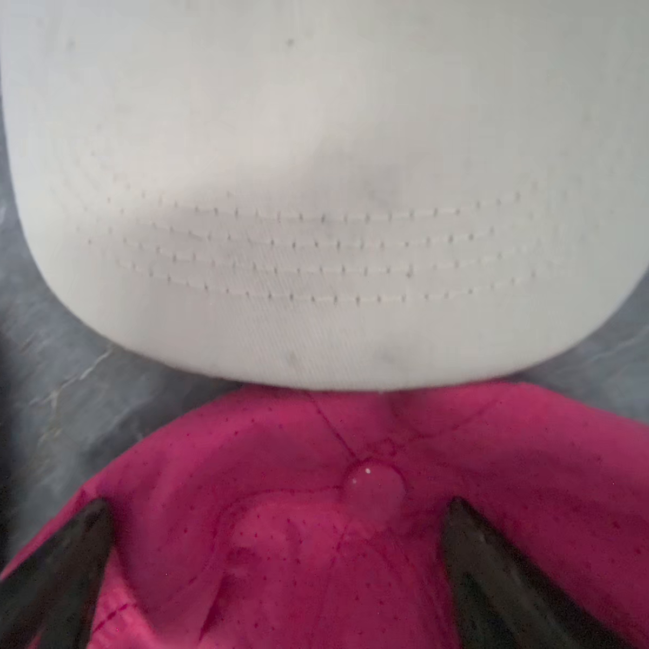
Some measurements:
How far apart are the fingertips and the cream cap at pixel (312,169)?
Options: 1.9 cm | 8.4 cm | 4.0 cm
8.4 cm
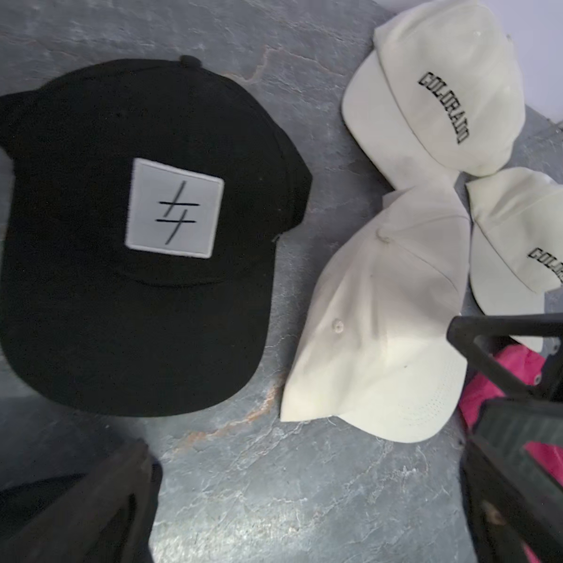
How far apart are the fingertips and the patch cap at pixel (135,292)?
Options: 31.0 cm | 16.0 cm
16.0 cm
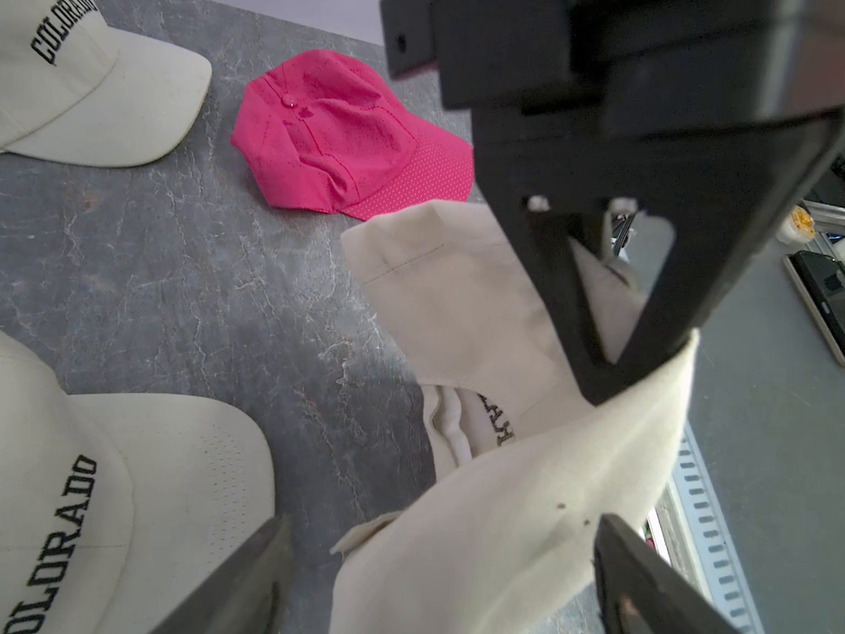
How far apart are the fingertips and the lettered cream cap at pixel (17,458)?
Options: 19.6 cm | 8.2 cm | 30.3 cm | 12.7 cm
19.6 cm
